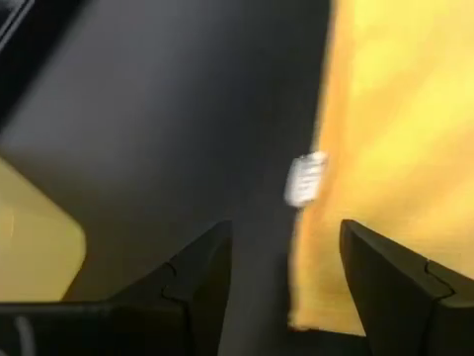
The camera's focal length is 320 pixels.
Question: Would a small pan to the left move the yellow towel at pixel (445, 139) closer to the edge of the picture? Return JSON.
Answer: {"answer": "yes"}

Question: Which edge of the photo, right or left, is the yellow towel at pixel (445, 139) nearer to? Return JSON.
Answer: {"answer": "right"}

